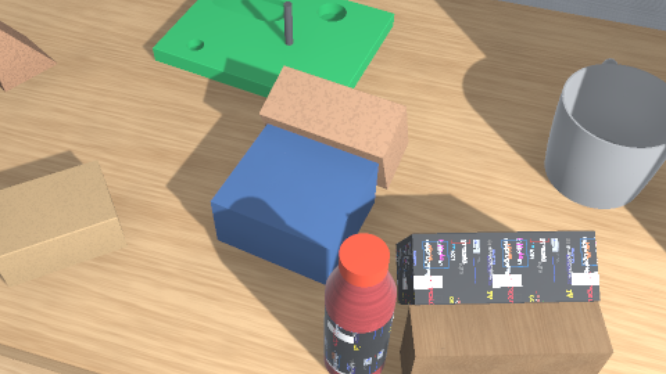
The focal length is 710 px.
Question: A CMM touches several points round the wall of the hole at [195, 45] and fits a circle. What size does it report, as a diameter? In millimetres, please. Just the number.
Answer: 18

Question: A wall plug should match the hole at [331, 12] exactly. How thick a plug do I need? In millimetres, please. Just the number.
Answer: 32

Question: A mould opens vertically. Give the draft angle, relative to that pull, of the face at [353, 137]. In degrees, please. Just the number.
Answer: 70

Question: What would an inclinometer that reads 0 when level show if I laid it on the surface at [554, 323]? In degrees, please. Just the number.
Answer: 0

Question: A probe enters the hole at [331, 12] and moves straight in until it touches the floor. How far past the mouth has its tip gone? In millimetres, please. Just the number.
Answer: 14

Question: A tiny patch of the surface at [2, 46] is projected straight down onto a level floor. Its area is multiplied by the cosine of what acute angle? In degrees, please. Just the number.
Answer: 90

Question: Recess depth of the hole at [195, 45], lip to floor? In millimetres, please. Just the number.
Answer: 8

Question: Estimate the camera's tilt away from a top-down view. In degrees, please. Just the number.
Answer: 39

